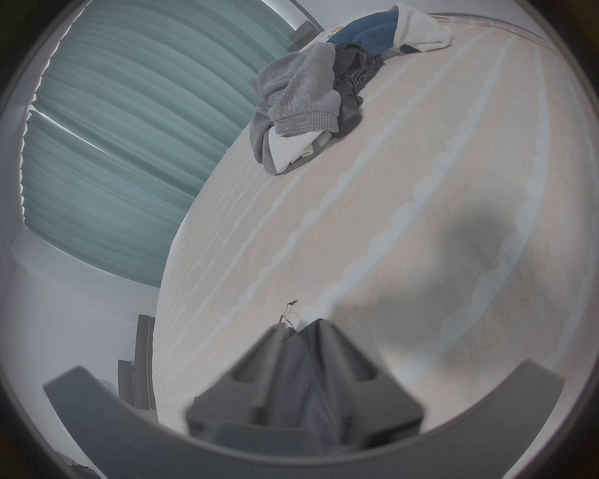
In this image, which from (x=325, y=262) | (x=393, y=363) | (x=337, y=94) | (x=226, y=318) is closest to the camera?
(x=393, y=363)

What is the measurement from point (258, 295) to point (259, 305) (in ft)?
0.04

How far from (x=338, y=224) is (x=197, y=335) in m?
0.34

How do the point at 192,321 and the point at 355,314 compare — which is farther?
the point at 192,321

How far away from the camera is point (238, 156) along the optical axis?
0.56 meters

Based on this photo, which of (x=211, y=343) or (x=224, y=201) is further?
(x=224, y=201)

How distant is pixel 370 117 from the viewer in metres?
0.17

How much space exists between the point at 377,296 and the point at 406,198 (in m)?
0.08

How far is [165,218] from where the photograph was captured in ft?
4.47

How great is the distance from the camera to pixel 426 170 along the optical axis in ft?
0.35

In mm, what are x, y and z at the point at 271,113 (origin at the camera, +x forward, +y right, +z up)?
(178, -37, 167)

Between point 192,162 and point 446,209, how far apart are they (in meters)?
1.60

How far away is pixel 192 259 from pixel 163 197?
1298mm

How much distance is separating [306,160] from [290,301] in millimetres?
190

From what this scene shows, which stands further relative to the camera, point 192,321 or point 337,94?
point 192,321

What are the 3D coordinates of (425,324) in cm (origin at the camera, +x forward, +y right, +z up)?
(7.7, 7.7, -5.2)

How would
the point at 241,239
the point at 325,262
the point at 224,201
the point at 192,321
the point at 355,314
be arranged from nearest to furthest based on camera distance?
the point at 355,314 < the point at 325,262 < the point at 241,239 < the point at 192,321 < the point at 224,201

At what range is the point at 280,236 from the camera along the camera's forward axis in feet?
0.65

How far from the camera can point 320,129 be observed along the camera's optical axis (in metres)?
0.17

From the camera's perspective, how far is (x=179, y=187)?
4.064 ft

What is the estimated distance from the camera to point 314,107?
0.505ft

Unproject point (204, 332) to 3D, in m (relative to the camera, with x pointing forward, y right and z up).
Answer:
(0.250, -0.178, -0.172)

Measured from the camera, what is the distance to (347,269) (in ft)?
0.41
